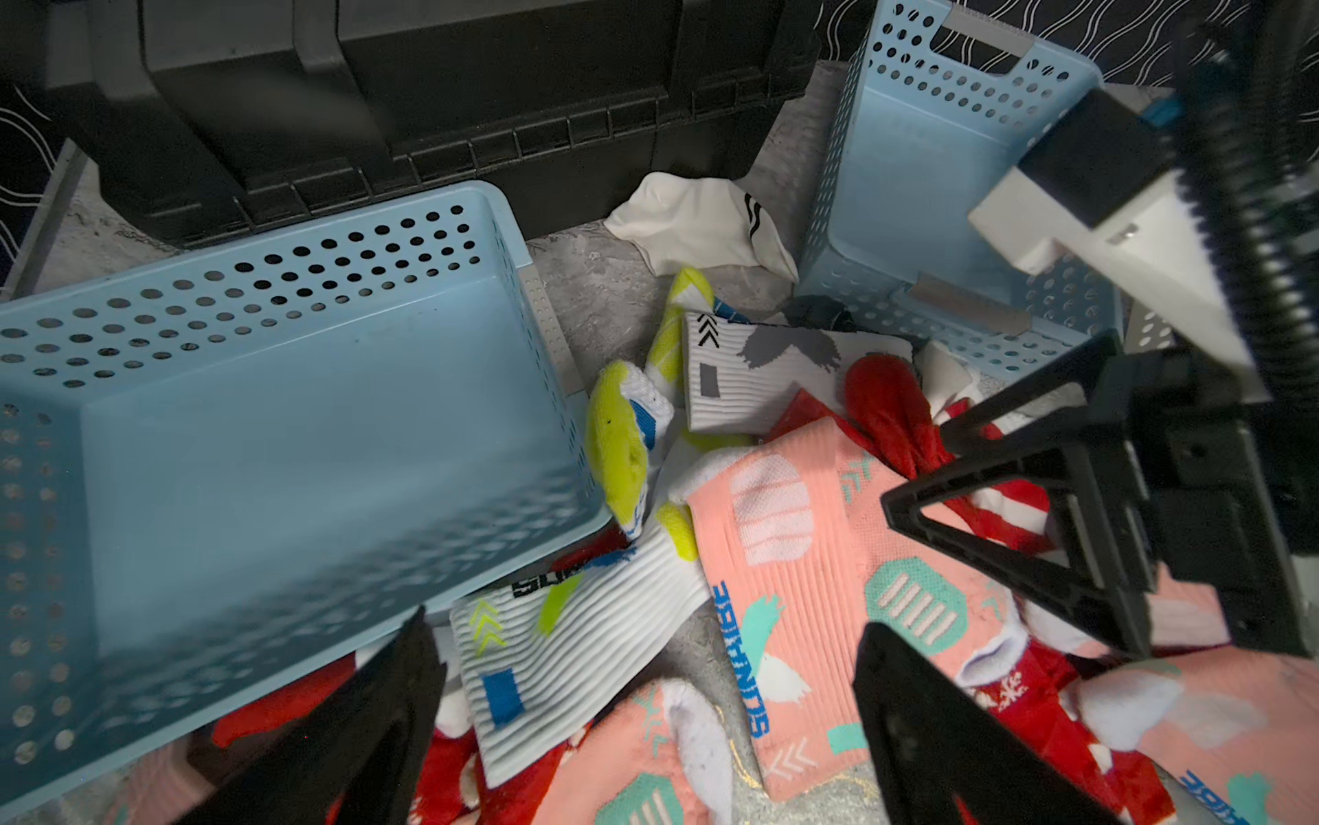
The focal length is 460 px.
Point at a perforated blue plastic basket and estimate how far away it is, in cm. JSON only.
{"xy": [286, 427], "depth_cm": 30.0}
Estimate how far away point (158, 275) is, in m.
0.241
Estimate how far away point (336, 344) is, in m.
0.320
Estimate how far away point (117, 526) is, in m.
0.267
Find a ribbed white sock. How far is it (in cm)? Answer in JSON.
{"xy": [571, 644], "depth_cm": 23.5}
